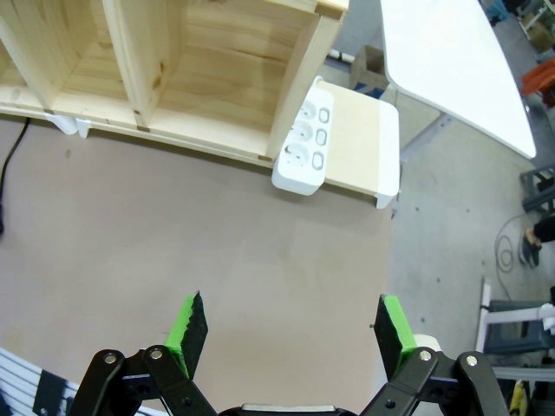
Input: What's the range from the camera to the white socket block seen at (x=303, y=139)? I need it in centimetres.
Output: It's roughly 45.1 centimetres from the lens.
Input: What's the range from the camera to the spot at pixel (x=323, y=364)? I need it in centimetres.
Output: It's roughly 44.8 centimetres from the lens.
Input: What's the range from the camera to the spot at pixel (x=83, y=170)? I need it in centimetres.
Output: It's roughly 45.3 centimetres from the lens.
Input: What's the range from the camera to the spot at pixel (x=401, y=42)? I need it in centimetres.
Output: It's roughly 73.6 centimetres from the lens.
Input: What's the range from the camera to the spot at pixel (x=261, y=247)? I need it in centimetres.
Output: It's roughly 48.3 centimetres from the lens.
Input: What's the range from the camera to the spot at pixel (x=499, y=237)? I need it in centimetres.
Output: It's roughly 175.7 centimetres from the lens.
